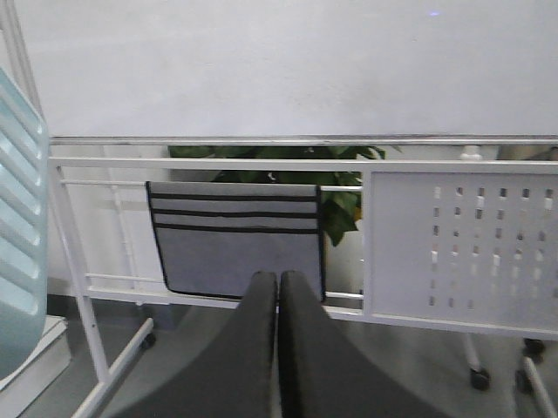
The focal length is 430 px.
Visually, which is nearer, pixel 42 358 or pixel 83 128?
pixel 83 128

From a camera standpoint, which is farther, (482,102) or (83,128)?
(83,128)

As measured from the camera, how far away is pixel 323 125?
869 mm

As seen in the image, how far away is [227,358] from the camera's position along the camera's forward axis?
75mm

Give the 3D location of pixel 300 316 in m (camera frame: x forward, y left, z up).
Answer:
(0.091, -0.005, -0.025)

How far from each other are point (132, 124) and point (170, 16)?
0.248 meters

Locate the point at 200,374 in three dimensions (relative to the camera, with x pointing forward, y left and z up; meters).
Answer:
(0.070, 0.012, -0.029)

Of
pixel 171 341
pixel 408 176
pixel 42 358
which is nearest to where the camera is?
pixel 408 176

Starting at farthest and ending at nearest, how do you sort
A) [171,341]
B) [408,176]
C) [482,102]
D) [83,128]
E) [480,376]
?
[171,341], [480,376], [83,128], [408,176], [482,102]

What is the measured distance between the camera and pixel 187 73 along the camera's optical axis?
35.23 inches

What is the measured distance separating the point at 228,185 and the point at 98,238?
31.88 inches

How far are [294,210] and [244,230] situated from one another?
0.127 metres

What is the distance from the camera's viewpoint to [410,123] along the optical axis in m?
0.831

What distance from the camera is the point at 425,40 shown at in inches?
30.58

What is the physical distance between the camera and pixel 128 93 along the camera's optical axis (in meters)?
0.942

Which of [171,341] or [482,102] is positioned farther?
[171,341]

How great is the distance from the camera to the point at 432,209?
34.19 inches

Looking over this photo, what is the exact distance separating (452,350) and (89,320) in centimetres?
114.7

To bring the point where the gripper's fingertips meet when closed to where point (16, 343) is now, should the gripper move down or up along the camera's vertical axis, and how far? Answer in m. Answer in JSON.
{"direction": "down", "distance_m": 0.035}

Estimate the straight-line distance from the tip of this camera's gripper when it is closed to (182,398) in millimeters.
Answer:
60

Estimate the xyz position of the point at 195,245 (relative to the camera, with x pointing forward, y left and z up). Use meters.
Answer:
(1.016, 0.191, -0.117)

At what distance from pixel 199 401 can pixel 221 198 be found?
904 mm

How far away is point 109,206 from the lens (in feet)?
4.801

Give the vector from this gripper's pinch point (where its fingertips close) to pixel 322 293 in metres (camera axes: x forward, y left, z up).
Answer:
(0.866, -0.103, -0.195)

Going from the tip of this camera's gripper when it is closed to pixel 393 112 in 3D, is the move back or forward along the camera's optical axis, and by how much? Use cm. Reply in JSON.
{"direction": "forward", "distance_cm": 71.1}

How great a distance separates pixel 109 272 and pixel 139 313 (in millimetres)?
191

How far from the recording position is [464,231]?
2.852 feet
